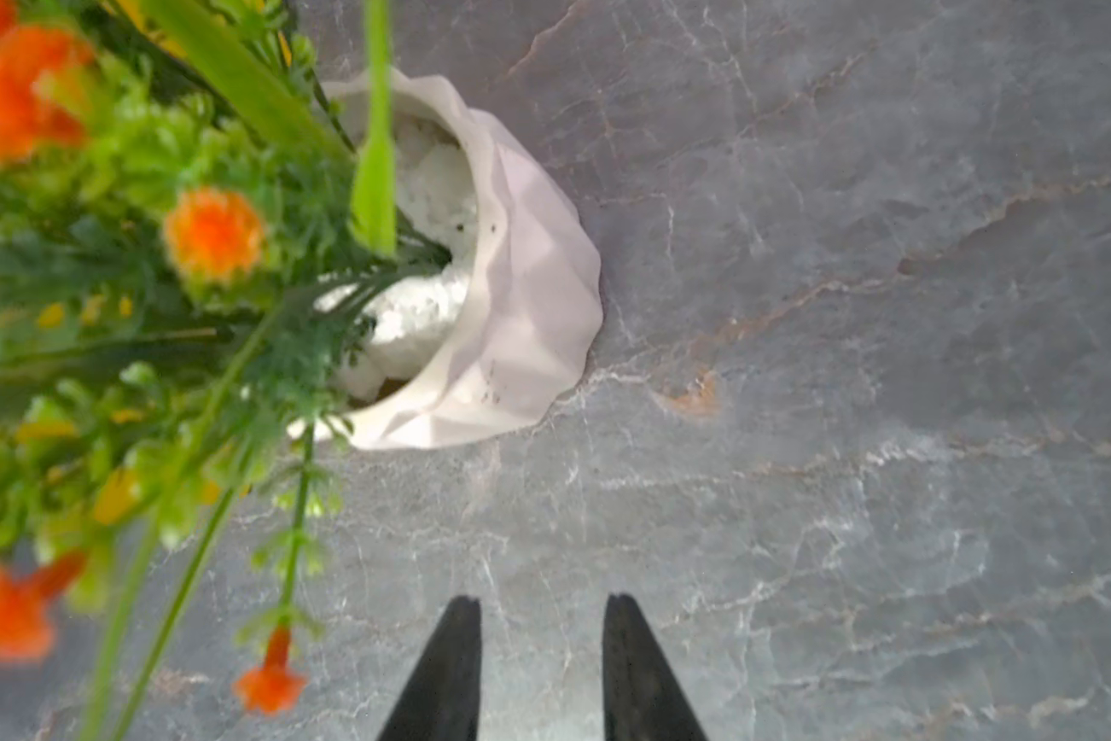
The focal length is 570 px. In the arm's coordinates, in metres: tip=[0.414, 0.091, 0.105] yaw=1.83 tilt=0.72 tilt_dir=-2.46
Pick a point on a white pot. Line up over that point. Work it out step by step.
White pot: pixel (510, 361)
Where the gripper would land: (638, 534)
Error right in the picture ≈ -0.019 m
Error up in the picture ≈ 0.045 m
Picture right, in the arm's axes = (cos(yaw), sin(yaw)) = (cos(1.83), sin(1.83)) = (-0.256, 0.967)
Picture up, in the arm's axes = (-sin(yaw), cos(yaw)) = (-0.967, -0.256)
Move = error right × picture right + error up × picture up = -0.019 × (-0.256, 0.967) + 0.045 × (-0.967, -0.256) = (-0.039, -0.030) m
New position = tip + move = (0.414, 0.091) + (-0.039, -0.030) = (0.375, 0.061) m
Distance to move = √((-0.039)² + (-0.030)²) = 0.049 m
Already lined up (within 0.02 m)? 0.049 ≥ 0.02, so no
